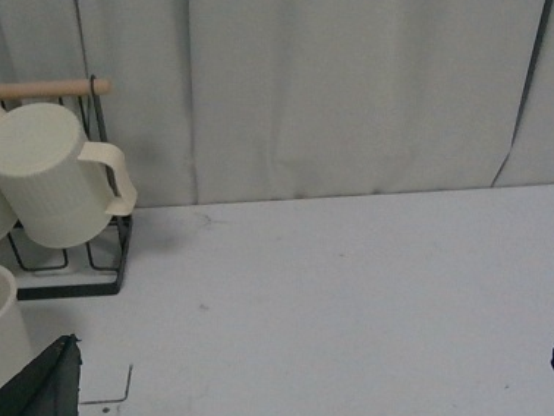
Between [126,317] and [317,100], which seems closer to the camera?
[126,317]

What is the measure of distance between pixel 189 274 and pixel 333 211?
18.3cm

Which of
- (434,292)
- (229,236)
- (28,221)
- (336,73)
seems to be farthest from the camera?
(229,236)

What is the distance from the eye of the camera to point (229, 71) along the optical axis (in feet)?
1.763

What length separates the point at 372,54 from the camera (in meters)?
0.552

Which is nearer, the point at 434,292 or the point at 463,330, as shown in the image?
the point at 463,330

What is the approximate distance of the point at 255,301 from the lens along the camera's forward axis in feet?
1.675

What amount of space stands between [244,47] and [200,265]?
207 mm

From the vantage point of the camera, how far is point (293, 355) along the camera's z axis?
0.455m

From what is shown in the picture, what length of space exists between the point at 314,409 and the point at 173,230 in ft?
0.873

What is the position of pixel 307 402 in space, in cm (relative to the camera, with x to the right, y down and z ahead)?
(2.1, 13.8, 41.5)

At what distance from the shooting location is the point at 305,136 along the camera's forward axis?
0.604 meters

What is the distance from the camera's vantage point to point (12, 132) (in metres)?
0.423

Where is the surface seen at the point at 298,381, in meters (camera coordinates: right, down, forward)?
(0.015, 0.128, 0.433)

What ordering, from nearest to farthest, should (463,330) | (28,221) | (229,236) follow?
1. (28,221)
2. (463,330)
3. (229,236)

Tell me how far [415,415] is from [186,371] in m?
0.168

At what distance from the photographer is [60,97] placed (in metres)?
0.484

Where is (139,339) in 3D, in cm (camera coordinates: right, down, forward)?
(-11.2, 10.6, 46.9)

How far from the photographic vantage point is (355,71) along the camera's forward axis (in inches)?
22.09

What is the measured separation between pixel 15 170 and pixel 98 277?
0.154 m

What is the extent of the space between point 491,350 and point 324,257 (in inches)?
6.83

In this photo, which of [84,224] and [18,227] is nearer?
[84,224]

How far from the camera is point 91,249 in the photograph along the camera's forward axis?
0.560 metres
